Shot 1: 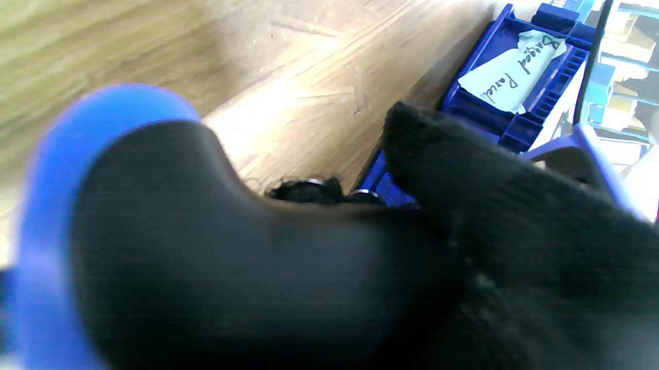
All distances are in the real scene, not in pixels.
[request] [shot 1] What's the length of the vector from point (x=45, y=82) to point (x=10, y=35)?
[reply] 0.015 metres.
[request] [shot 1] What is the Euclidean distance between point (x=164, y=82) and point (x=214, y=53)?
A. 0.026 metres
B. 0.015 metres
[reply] A
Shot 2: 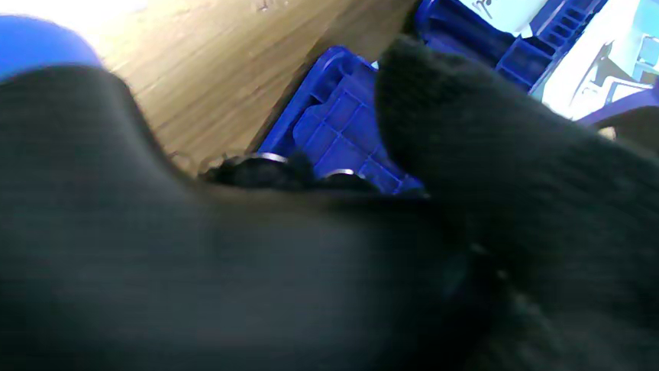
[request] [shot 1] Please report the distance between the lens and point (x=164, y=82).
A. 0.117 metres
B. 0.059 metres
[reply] A
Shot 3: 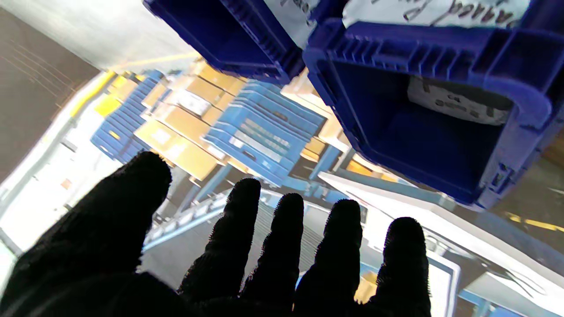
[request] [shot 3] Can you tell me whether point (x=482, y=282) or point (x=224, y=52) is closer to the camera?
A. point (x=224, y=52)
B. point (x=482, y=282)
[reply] B
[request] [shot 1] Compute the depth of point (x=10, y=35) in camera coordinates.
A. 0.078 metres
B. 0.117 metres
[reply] A
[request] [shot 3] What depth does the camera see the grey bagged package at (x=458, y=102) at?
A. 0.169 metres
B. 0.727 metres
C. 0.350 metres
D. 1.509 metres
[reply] C
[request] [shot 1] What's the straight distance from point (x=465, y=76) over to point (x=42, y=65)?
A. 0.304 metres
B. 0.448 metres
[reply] B
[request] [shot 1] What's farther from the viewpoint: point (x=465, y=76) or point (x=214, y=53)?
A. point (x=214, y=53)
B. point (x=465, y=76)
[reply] B
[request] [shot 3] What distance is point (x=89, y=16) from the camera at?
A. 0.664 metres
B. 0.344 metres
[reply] A
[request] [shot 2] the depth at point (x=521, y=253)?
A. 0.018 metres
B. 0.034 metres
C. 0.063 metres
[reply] C
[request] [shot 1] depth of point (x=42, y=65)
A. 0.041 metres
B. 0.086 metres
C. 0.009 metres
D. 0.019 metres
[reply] B
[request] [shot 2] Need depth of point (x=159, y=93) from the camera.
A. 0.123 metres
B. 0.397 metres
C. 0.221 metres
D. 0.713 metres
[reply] C
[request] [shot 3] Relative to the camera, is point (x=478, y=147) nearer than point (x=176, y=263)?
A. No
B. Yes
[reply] B
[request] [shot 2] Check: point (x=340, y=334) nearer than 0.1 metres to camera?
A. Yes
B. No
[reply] A
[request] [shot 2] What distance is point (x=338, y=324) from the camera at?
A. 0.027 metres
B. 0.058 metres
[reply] B
